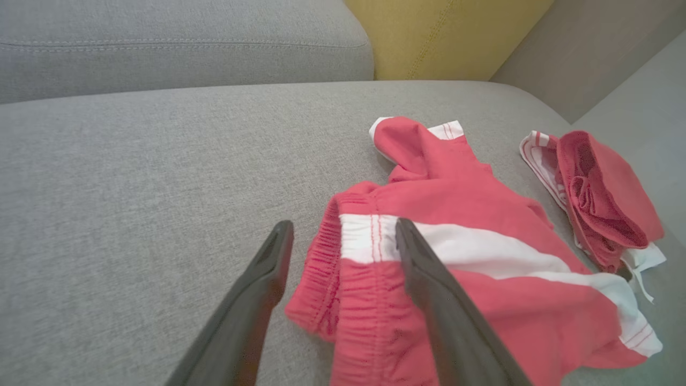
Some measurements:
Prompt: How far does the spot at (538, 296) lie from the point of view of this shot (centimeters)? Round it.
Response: 12cm

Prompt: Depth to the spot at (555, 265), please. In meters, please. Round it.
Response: 0.14m

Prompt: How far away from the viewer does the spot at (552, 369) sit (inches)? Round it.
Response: 5in

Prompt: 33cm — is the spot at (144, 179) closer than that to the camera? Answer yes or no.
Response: Yes

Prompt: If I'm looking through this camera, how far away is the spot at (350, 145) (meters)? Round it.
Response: 0.23m

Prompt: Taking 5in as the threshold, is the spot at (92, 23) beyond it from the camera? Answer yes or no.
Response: Yes

